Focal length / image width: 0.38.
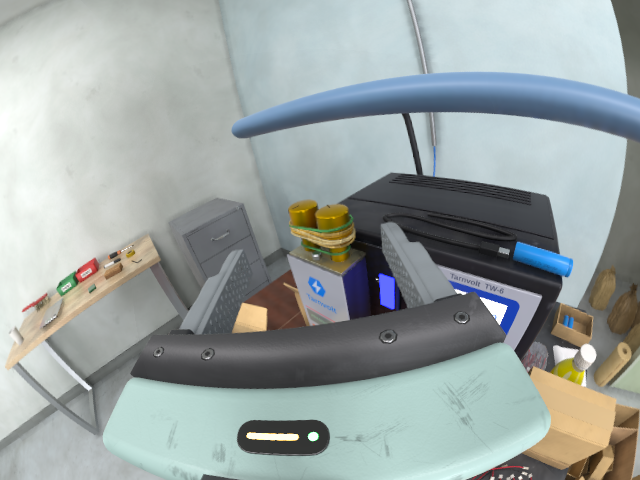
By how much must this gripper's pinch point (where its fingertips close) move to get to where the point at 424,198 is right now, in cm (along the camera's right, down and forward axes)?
(12.6, -5.5, 10.9)

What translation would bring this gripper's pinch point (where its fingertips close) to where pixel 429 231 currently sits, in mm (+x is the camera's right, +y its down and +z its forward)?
(103, -14, 50)

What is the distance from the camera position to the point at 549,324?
343mm

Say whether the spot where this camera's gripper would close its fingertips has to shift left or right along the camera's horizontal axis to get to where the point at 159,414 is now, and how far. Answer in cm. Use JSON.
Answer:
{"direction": "left", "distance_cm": 3.6}

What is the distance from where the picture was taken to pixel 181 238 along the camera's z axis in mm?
1237

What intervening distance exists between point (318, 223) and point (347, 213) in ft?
0.09

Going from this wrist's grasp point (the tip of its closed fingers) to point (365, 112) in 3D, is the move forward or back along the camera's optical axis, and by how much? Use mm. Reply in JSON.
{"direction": "back", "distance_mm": 62}

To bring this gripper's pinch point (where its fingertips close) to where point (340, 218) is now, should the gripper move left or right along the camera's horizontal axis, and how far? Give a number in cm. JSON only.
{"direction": "right", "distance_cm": 2.1}

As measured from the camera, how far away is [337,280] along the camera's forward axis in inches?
8.30

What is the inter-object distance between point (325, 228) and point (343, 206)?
0.083ft

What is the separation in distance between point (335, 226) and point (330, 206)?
0.02 m

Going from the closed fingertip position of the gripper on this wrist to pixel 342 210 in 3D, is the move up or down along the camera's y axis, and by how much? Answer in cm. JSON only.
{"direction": "up", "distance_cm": 3.1}

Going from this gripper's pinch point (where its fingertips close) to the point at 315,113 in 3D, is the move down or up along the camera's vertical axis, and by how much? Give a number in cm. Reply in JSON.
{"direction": "up", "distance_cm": 6.5}

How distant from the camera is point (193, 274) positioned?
1701 mm

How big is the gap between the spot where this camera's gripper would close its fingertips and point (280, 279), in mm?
594

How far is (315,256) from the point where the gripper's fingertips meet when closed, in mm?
77

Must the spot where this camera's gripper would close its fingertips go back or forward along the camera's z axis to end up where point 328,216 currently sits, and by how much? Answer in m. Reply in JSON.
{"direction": "forward", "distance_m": 0.043}

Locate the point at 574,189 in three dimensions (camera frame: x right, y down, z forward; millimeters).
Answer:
(916, -182, 513)

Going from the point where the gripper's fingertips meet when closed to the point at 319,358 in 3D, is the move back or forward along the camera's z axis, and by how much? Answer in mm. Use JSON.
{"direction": "back", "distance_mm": 98}

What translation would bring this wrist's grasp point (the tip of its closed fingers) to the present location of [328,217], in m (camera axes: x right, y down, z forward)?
(0.011, -0.025, 0.042)
